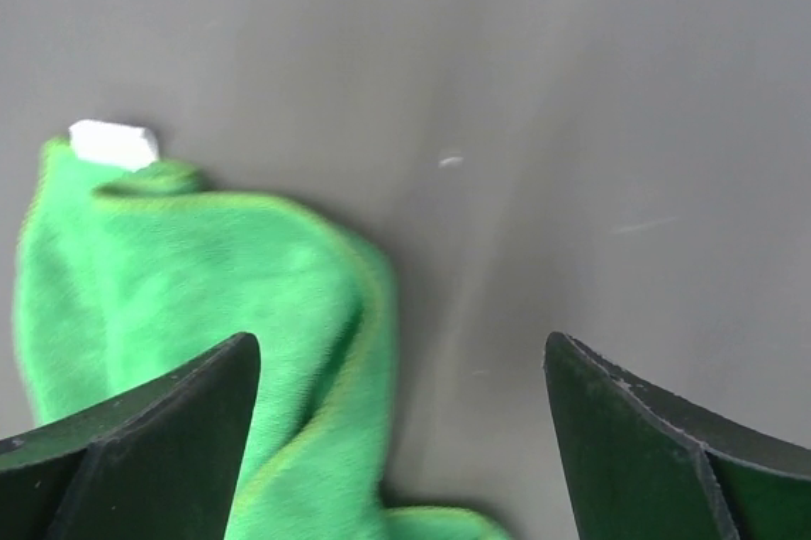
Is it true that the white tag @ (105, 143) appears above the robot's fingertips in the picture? yes
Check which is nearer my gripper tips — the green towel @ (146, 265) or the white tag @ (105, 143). the green towel
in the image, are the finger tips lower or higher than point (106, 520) higher
